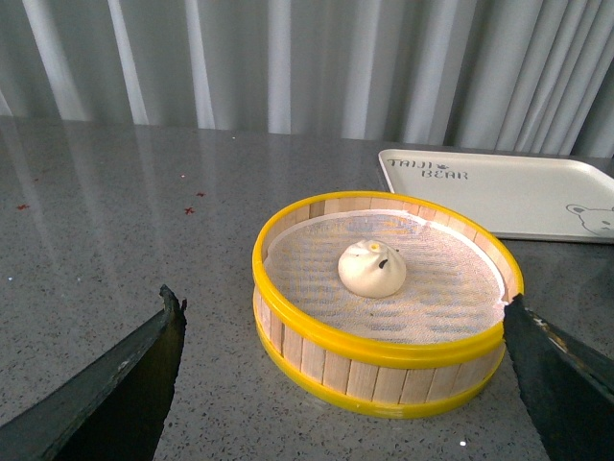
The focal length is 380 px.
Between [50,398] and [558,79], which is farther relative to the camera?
[558,79]

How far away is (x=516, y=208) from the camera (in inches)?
21.49

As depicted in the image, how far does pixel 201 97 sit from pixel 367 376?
0.65 metres

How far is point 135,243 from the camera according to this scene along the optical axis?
42.8 cm

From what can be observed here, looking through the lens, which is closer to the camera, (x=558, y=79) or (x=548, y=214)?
(x=548, y=214)

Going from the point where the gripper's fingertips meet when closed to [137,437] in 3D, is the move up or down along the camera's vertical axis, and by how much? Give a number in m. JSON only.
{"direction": "down", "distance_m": 0.019}

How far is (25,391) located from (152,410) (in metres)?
0.26

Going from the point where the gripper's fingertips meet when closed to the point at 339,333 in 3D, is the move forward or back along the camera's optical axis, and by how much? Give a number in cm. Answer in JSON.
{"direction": "forward", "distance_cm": 13.8}

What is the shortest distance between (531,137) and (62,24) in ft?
2.95

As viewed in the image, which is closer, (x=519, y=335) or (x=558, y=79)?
(x=519, y=335)

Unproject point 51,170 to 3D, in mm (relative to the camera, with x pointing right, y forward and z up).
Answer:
(-394, 586, 102)

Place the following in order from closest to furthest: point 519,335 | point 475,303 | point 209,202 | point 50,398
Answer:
point 50,398
point 519,335
point 475,303
point 209,202

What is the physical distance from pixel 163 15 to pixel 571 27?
0.69 metres

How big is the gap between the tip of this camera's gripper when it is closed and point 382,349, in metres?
0.14

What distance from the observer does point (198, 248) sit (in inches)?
16.76

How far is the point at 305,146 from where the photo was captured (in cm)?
72.5

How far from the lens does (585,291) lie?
39.4 cm

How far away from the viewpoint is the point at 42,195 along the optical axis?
1.693ft

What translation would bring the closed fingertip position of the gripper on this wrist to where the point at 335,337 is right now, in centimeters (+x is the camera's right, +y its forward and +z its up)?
(0.9, 13.7, -4.2)

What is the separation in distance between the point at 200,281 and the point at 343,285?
14.3 cm

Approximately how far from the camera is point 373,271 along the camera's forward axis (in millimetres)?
310

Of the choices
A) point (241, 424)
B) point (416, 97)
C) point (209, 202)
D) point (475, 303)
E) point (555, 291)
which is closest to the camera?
point (241, 424)

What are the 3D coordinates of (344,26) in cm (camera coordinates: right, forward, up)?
(6.7, 66.7, 36.8)

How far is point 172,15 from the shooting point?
679mm

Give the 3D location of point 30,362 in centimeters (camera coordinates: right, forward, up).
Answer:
(-21.2, 29.0, -9.6)

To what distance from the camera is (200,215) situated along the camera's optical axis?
1.589ft

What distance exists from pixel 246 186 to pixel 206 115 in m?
0.28
